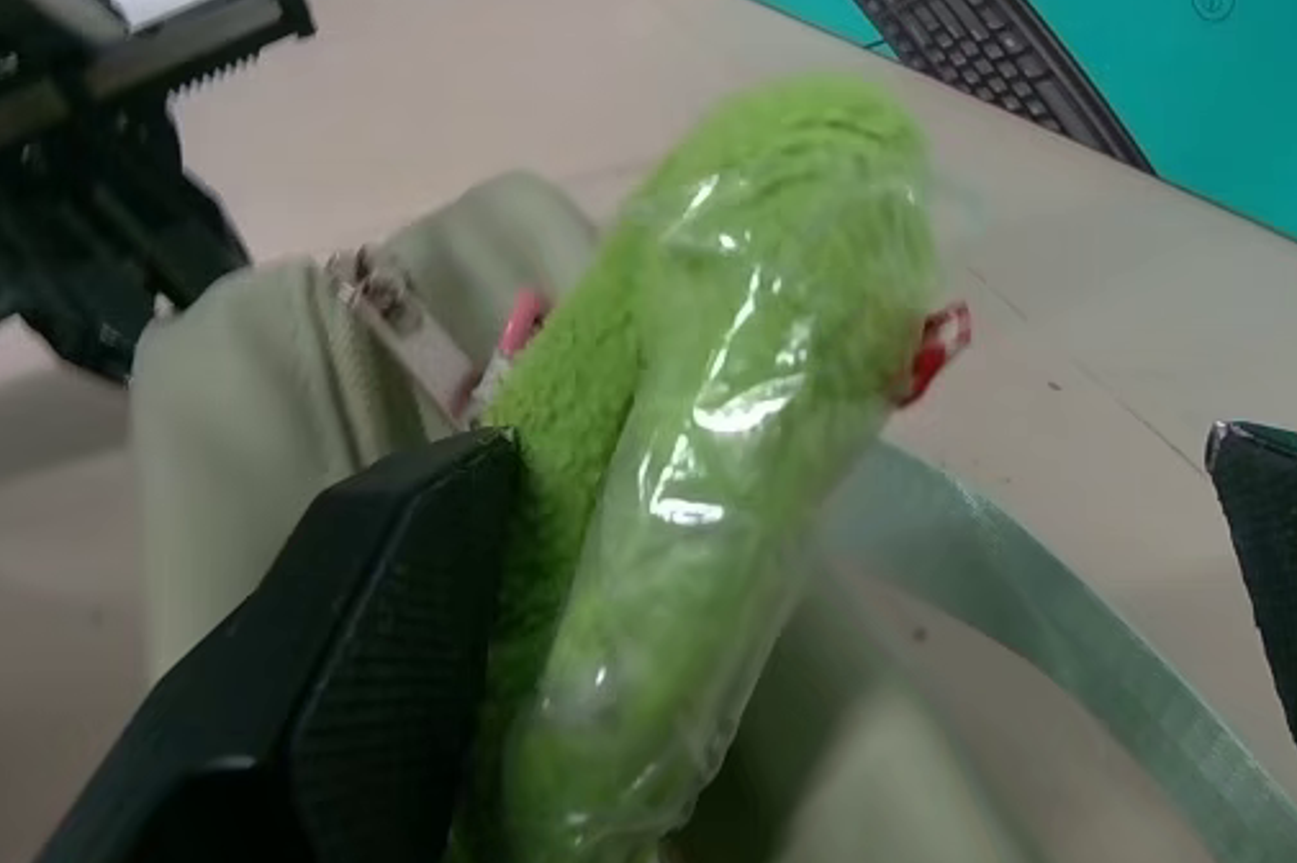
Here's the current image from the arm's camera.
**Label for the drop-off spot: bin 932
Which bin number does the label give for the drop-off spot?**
Bin 932

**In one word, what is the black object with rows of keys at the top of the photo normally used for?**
Typing

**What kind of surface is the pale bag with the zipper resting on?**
A light-coloured tabletop

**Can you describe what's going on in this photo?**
A fuzzy bright green item, partly covered in shiny clear plastic, is held up close to the camera near black gripper jaws. Behind it is a pale greenish bag with a zipper and a strap, resting on a light surface. Part of a black keyboard and a teal area show at the top right, and some dark equipment is at the top left.

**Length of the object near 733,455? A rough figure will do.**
about 3 in

